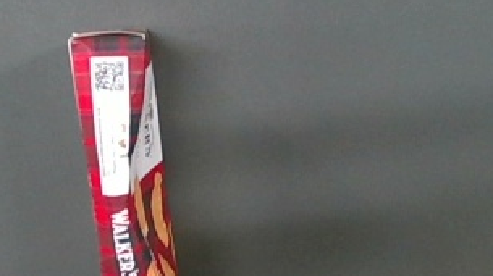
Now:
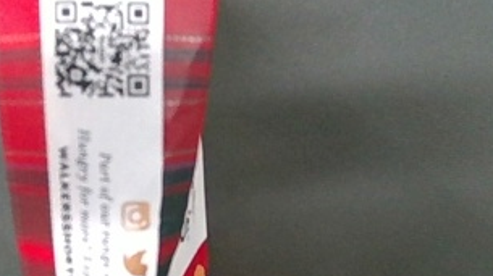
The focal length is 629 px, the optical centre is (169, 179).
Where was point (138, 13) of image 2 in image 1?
[120, 65]
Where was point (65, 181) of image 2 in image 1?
[99, 118]
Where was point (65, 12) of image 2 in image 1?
[98, 65]
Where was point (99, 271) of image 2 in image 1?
[110, 146]
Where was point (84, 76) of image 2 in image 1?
[104, 85]
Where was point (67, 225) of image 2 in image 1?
[100, 132]
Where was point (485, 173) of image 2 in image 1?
[299, 125]
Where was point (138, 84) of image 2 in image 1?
[120, 87]
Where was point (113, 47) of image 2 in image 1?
[113, 76]
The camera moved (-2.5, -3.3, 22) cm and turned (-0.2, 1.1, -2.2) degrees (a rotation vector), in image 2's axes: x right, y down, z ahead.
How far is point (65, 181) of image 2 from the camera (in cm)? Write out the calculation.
Match in image 1: (99, 118)
Lens distortion: small
Corrected for the turn = (99, 118) rotated by (0.2, -1.1, 2.2) degrees = (89, 113)
Disparity in y = 113 - 181 = -68 px
Pixels from centre = 113 - 179 = -66 px
Depth = (focal length * move down - pixels from centre * move ahead) / disparity = (629 * (-3.3) - (-66) * 22) / (-68) = (-2075.7 - (-1452)) / (-68) = -623.7 / (-68) = 9.2 cm
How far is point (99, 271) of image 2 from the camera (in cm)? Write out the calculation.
Match in image 1: (110, 146)
Lens distortion: small
Corrected for the turn = (110, 146) rotated by (0.2, -1.1, 2.2) degrees = (99, 141)
Disparity in y = 141 - 271 = -130 px
Pixels from centre = 141 - 179 = -38 px
Depth = (focal length * move down - pixels from centre * move ahead) / disparity = (629 * (-3.3) - (-38) * 22) / (-130) = (-2075.7 - (-836)) / (-130) = -1239.7 / (-130) = 9.5 cm
